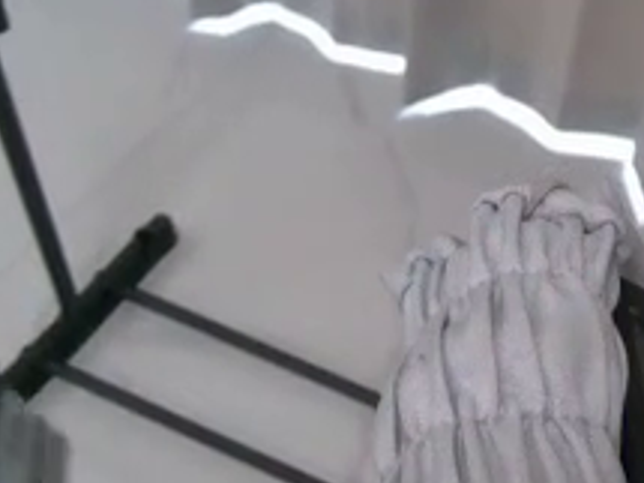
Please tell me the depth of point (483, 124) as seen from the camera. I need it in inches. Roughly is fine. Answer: around 62 inches
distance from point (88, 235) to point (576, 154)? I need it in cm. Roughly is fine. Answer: around 74 centimeters
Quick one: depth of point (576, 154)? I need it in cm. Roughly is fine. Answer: around 153 centimeters
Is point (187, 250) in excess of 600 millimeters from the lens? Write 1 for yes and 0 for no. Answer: 1
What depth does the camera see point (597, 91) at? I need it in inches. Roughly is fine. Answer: around 58 inches
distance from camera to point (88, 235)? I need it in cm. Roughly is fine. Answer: around 143 centimeters
